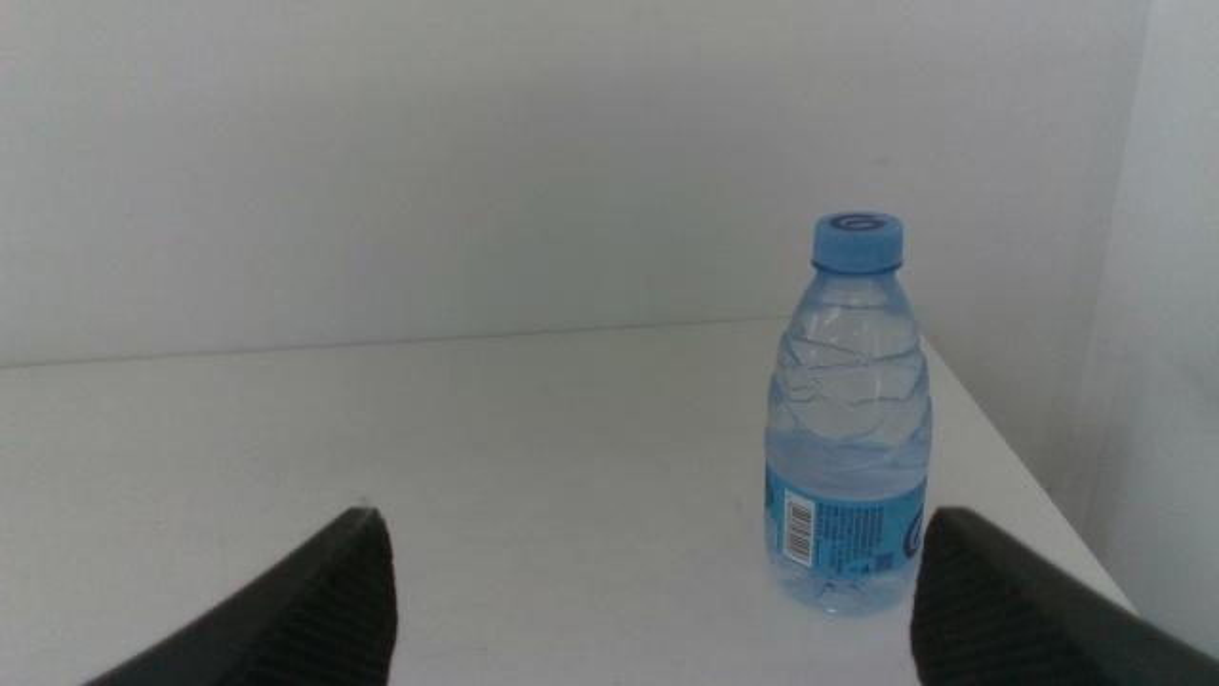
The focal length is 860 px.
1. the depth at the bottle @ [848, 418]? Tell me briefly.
Looking through the camera, the bottle @ [848, 418] is about 13.1 inches away.
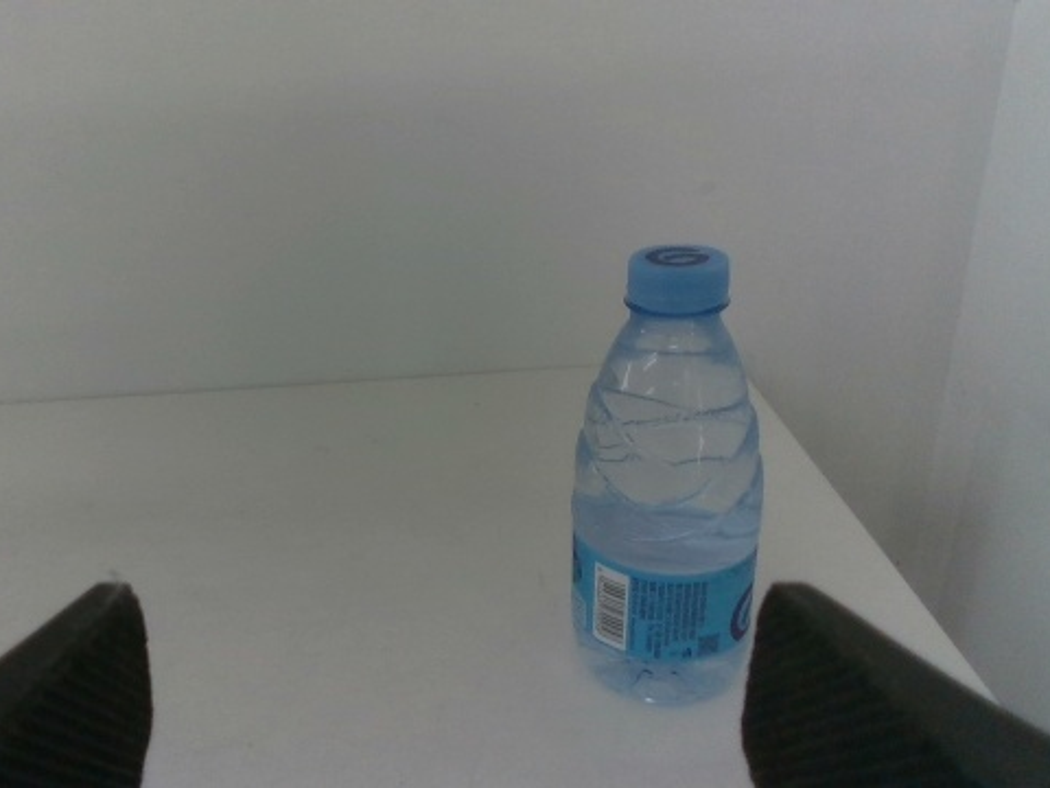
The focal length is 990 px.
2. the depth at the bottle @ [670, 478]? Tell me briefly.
Looking through the camera, the bottle @ [670, 478] is about 13.2 inches away.
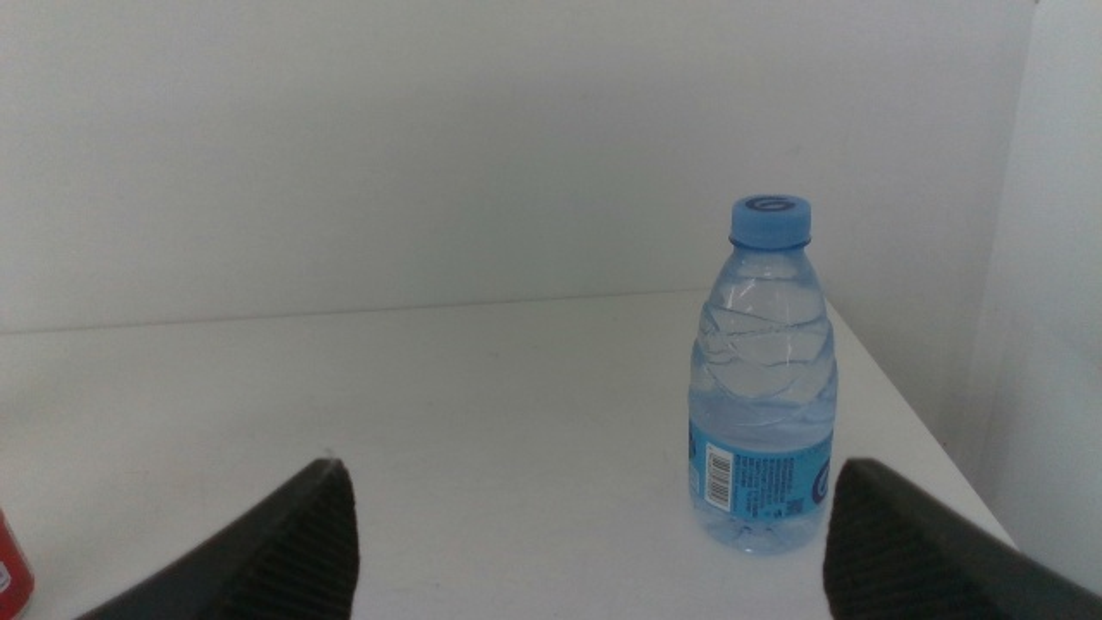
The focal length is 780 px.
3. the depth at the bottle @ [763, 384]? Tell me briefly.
Looking through the camera, the bottle @ [763, 384] is about 13.2 inches away.
